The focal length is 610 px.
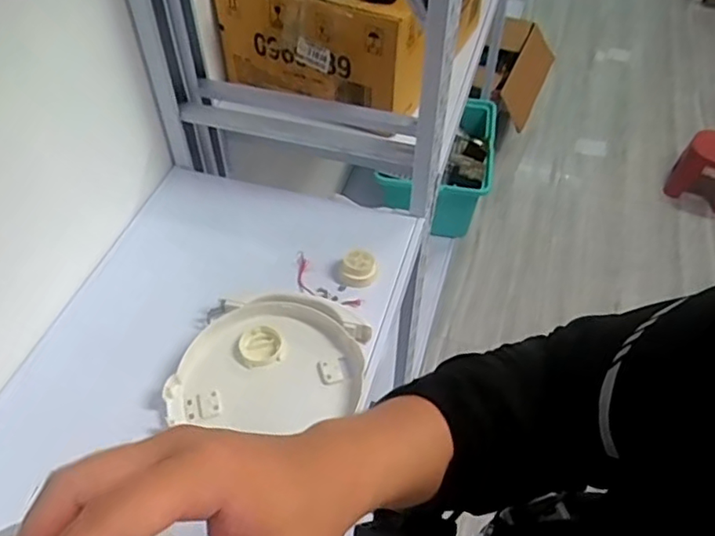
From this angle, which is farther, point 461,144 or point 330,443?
point 461,144

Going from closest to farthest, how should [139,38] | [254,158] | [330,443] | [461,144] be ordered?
[330,443] < [139,38] < [254,158] < [461,144]

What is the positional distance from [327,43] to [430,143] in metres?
0.251

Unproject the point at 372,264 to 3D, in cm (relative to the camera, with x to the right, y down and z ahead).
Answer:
(1.9, -0.5, 80.5)

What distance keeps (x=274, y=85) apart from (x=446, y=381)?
81.5 centimetres

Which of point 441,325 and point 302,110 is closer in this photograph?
point 302,110

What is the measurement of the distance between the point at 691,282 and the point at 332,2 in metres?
1.812

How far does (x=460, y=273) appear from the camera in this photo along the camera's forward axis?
2023 millimetres

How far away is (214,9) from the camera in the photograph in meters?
1.021

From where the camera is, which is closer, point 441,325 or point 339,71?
point 339,71

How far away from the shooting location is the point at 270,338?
744 millimetres

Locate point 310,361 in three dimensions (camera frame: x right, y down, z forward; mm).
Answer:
(-56, 112, 728)

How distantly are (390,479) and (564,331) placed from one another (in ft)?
0.610

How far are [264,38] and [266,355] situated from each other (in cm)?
56.3

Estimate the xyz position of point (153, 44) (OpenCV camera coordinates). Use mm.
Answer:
(-276, -302, 825)

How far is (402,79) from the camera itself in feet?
3.364

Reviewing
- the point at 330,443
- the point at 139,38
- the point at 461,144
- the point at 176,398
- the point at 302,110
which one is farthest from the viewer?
the point at 461,144

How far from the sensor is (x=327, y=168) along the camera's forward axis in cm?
106.4

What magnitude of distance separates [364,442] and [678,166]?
2274mm

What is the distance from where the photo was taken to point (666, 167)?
2.516m

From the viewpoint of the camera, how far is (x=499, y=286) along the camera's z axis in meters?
2.112

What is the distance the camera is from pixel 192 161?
38.86 inches

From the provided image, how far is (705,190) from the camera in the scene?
2.176 m
